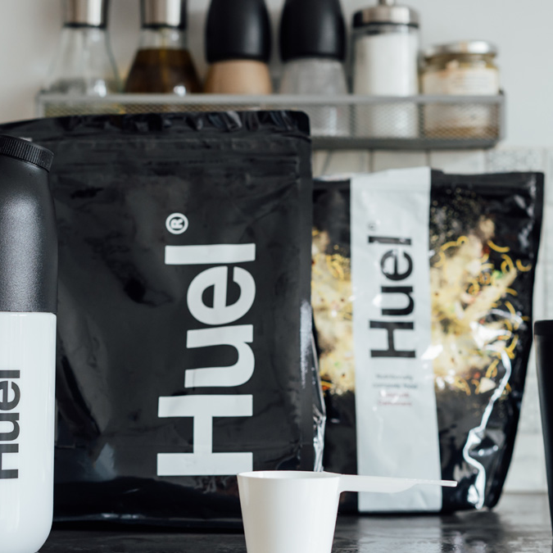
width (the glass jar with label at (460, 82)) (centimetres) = 7.1
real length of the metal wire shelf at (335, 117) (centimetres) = 43.4
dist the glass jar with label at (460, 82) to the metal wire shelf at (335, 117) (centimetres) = 11.9
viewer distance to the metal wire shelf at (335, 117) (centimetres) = 100.5
